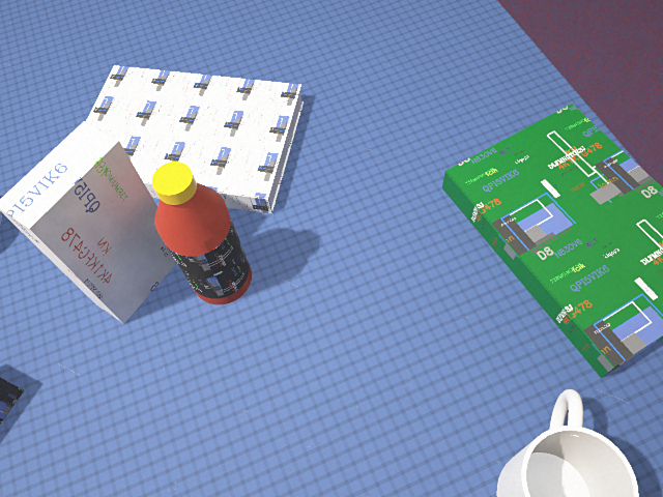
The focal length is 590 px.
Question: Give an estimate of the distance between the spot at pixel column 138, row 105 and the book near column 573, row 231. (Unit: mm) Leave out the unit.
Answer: 474

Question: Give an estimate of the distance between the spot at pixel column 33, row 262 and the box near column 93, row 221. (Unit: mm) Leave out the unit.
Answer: 189

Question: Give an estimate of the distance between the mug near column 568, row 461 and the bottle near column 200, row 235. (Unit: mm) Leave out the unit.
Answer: 342

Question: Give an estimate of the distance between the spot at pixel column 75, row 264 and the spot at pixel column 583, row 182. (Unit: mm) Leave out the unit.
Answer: 462

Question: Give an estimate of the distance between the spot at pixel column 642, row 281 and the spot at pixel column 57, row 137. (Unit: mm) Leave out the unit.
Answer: 628

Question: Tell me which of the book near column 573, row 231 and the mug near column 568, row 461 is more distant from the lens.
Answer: book

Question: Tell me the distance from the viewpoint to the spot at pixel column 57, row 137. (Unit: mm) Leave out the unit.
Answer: 677

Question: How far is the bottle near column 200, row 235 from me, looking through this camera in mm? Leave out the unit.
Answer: 458

